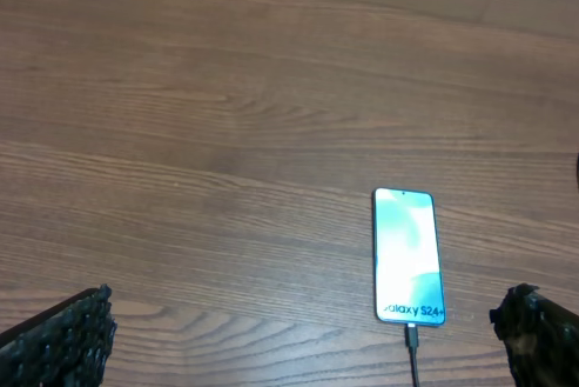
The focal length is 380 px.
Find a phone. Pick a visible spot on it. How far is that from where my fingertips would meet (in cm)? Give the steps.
Where the fingertips would meet: pixel (290, 311), depth ≈ 9.5 cm
Phone: pixel (409, 300), depth ≈ 41.3 cm
Ahead = object depth − fingertip depth = 41.3 − 9.5 = 31.8 cm
Right of the fingertips ≈ 12.5 cm
Down from the fingertips ≈ 10.1 cm
Straight-line distance = √(ahead² + right² + down²) = √(31.8² + 12.5² + 10.1²) = 35.6 cm
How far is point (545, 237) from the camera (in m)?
0.476
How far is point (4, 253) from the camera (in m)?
0.396
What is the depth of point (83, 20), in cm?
56.7
